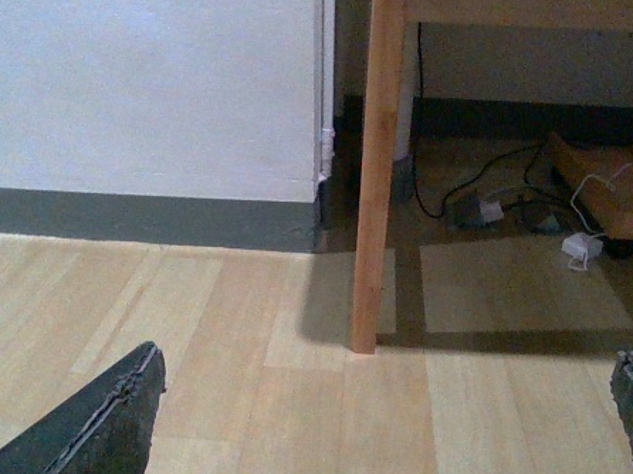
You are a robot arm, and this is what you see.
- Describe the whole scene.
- The photo shows a pale floor in front of a white wall with a dark grey band along its base. A piece of furniture with a straight leg stands on the right, and cables and small plugs or adapters lie in the shadow behind it. Dark gripper parts show at the lower left and right edges.
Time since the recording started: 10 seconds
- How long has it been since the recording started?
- 10 seconds
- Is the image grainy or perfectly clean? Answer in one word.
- Grainy
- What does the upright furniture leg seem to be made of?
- Light brown wood
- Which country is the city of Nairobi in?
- Nairobi is in Kenya.
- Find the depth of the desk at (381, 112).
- About 696 mm.
